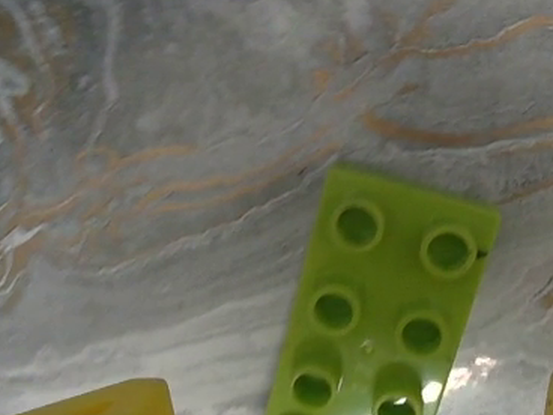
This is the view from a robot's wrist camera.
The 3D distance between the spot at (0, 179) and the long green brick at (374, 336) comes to 3 inches.
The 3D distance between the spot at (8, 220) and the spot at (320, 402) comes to 3 inches.
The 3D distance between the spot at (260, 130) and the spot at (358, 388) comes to 2 inches.
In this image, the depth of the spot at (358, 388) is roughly 4 inches.
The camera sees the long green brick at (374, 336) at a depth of 4 inches.
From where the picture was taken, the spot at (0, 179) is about 5 inches away.
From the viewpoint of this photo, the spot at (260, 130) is 4 inches away.
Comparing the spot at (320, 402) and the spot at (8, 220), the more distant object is the spot at (8, 220).
